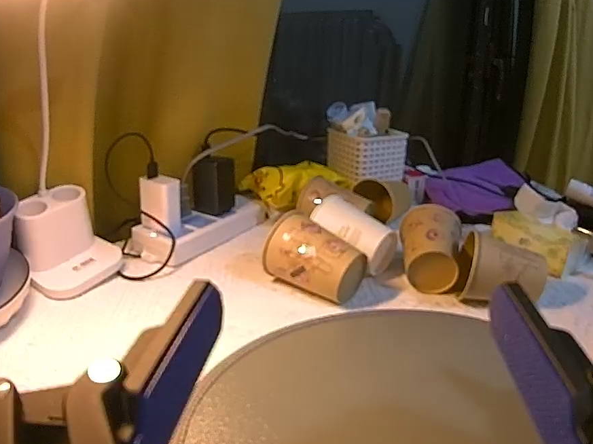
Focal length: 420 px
Operator: A list of the two items meant to run from right to left was accidentally written left to right. Which item heads that mistaken list, the desk lamp seen at [70, 261] or the brown paper cup seen at [304, 254]?
Robot: the desk lamp
Operator: A mislabeled point sits on the desk lamp seen at [70, 261] although it was supposed to mark the brown paper cup seen at [304, 254]. Is the mistake an offset to the left or right?
Robot: left
